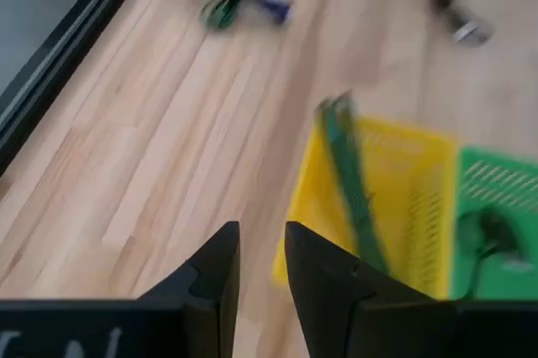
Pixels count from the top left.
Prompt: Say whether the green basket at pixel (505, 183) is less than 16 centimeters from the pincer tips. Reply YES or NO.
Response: NO

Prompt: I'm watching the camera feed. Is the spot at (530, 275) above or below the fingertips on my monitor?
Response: below

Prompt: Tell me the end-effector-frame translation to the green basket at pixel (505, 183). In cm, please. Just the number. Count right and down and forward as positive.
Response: [21.3, 3.6, 15.2]

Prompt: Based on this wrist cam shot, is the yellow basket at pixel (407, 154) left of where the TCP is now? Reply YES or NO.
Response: NO

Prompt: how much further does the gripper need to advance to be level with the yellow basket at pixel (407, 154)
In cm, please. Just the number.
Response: 17.0

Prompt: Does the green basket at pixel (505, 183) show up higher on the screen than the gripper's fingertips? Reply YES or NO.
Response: YES

